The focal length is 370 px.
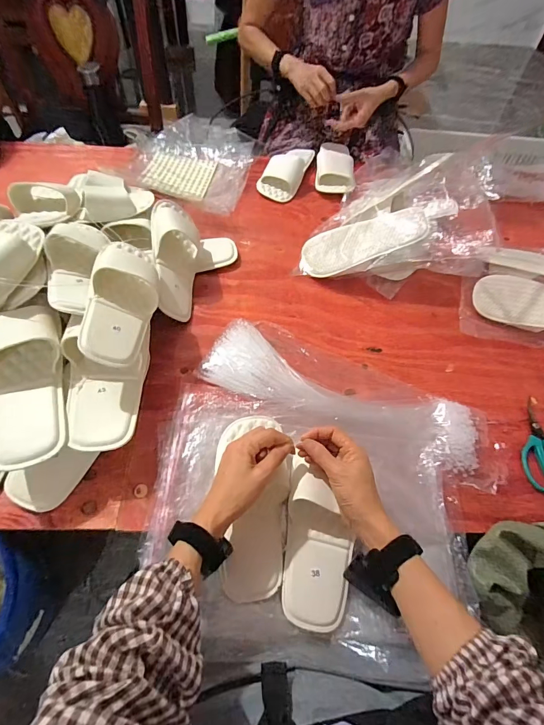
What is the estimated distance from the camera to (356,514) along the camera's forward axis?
408 mm

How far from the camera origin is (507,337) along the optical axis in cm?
67.6

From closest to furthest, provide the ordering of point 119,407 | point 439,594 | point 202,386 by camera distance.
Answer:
point 439,594 < point 119,407 < point 202,386

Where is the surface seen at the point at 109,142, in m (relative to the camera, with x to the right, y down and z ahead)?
(-0.499, -0.674, 1.125)

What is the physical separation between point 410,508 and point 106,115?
1305 millimetres

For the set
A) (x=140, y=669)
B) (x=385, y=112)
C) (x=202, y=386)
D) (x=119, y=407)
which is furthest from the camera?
(x=385, y=112)

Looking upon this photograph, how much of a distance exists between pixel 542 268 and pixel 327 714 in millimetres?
771

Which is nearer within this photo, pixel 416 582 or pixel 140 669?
pixel 140 669

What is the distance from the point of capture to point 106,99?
1078 millimetres

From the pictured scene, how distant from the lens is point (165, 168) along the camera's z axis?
88.1 centimetres

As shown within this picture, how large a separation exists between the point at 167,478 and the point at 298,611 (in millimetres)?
229

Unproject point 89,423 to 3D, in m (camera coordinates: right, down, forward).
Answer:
(-0.237, 0.079, 0.476)

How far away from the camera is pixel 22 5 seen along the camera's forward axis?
929 millimetres

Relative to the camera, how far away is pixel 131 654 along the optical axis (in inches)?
11.36

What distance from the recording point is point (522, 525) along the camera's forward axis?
1.553ft

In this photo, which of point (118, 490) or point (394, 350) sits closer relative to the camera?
point (118, 490)

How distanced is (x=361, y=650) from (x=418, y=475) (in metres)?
0.22

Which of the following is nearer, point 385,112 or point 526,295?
point 526,295

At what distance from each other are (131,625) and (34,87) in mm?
1369

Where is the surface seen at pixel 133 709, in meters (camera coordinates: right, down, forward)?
(-0.101, 0.251, 0.265)

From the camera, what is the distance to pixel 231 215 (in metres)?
0.81

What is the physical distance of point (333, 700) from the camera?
1.165 ft

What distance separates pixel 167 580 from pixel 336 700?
8.07 inches
